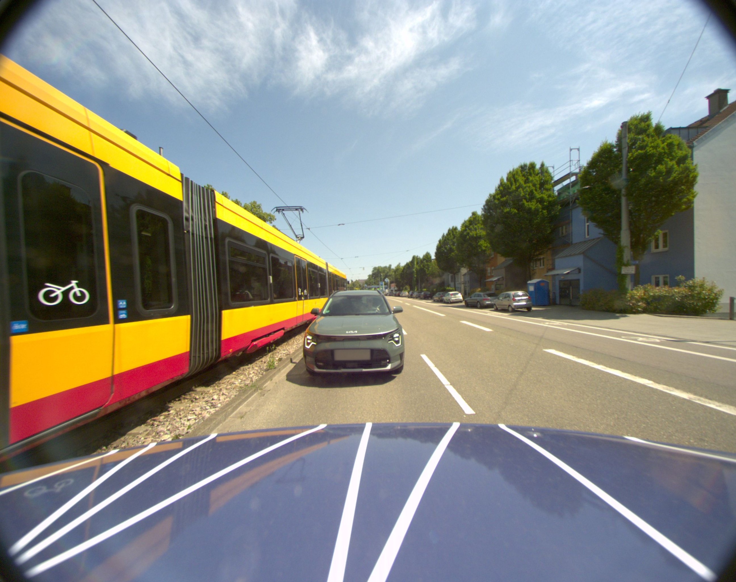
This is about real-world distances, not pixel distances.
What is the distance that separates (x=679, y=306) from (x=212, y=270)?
2172cm

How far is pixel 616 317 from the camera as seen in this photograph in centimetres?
1401

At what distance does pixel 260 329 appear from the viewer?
6.03m

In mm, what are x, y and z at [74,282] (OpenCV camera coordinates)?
(-2602, -101, 2281)

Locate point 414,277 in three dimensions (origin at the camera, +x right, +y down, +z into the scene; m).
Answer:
(12.98, -4.63, 74.91)

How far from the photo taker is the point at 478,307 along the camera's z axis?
2559 centimetres

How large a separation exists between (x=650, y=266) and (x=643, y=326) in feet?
28.5

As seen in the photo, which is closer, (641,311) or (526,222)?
(641,311)

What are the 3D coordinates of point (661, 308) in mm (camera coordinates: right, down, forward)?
(15767, 777, 13949)

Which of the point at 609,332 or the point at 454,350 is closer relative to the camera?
the point at 454,350

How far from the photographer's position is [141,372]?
2939 mm

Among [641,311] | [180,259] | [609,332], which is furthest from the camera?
[641,311]

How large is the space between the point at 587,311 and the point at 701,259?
5729mm

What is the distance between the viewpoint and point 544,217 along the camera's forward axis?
2222 centimetres

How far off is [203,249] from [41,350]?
2.40 m

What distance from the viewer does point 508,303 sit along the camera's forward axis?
1910cm

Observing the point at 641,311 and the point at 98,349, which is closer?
the point at 98,349

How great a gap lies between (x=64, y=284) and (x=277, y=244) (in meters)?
5.29

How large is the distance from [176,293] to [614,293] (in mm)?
20646

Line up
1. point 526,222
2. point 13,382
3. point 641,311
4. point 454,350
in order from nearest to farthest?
point 13,382, point 454,350, point 641,311, point 526,222

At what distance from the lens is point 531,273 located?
95.7 ft

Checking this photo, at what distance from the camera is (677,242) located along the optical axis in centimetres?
1510

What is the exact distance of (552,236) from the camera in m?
23.0
